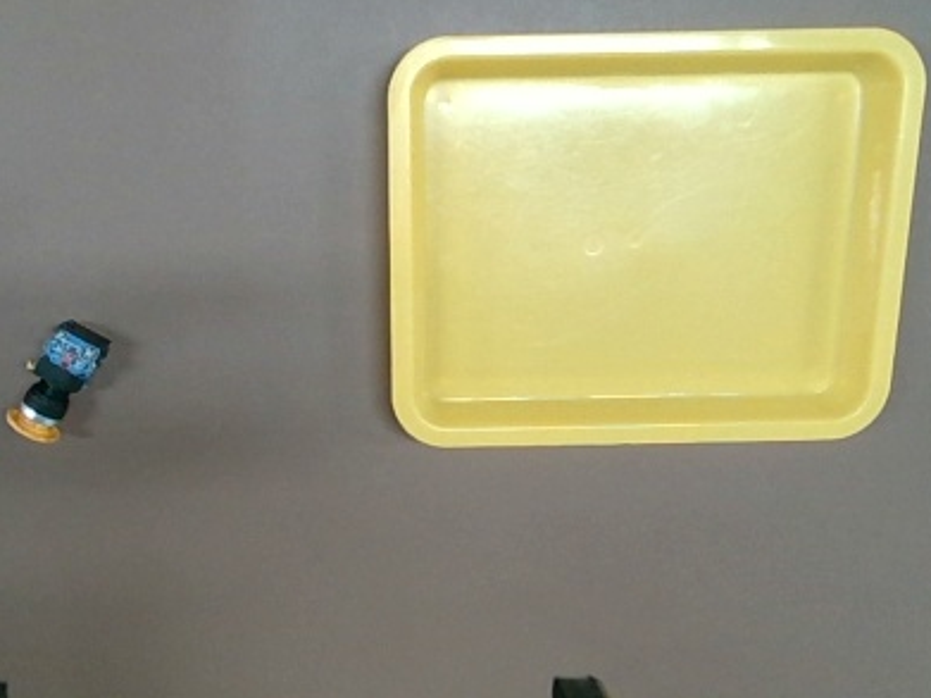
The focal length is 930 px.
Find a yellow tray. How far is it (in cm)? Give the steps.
Position in the image: (653, 227)
Endpoints: (392, 243), (906, 232)
Size in pixels = √((906 − 392)² + (243 − 232)²) = 514 px
Real size ≈ 33.7 cm
Distance from the camera = focal length × real size / size in pixels = 930 × 33.7 / 514 = 61.0 cm
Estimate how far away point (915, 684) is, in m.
0.695
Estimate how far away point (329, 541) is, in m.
0.673
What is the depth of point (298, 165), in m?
0.611
